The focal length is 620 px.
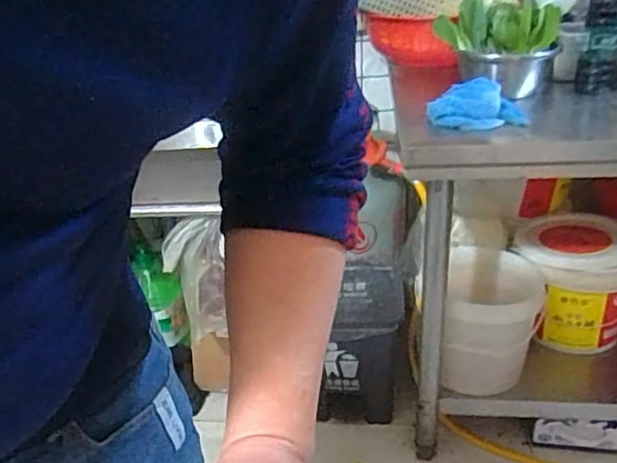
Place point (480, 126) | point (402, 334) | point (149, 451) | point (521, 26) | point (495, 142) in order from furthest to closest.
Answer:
1. point (402, 334)
2. point (495, 142)
3. point (521, 26)
4. point (480, 126)
5. point (149, 451)

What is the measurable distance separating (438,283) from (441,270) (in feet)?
0.118

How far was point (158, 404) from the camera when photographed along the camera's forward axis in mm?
534

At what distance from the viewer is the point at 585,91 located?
4.139 ft

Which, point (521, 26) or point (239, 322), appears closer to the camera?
point (239, 322)

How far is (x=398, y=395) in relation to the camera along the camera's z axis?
1.596 meters

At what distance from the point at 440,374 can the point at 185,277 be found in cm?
62.5

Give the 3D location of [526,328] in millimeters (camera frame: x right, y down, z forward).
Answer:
(461, 210, 1382)

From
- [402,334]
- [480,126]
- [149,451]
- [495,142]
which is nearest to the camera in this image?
[149,451]

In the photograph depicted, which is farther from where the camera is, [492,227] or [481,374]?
[492,227]

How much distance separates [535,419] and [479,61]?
0.840m

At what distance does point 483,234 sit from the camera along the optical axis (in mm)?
1544

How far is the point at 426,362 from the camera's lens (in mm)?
1348

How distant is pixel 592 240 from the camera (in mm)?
1479

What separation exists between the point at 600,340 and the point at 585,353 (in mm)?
49

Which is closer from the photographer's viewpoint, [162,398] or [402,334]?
[162,398]

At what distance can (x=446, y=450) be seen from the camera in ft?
4.907

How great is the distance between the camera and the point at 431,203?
1.186m

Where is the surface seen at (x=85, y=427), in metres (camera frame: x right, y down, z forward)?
(-0.178, 0.157, 0.470)

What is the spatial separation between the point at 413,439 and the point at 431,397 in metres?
0.194

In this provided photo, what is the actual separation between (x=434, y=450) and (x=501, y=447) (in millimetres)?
155

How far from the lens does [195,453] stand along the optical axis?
0.588m

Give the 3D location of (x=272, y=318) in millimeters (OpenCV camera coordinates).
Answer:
(-25, 60, 420)
